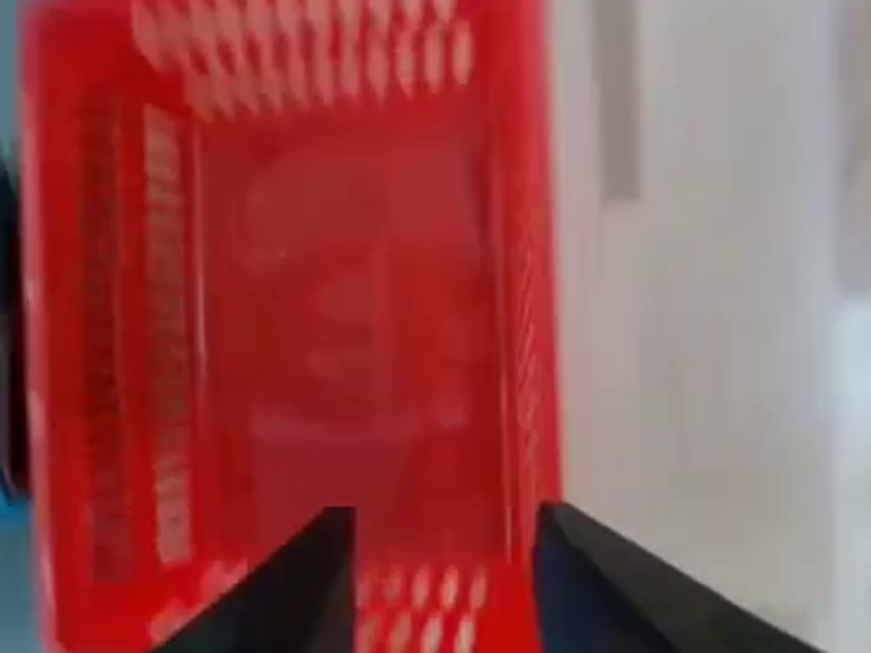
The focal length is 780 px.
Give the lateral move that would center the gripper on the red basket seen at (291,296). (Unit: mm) Close to 33mm left.
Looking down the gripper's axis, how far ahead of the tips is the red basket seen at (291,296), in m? It's 0.119m.
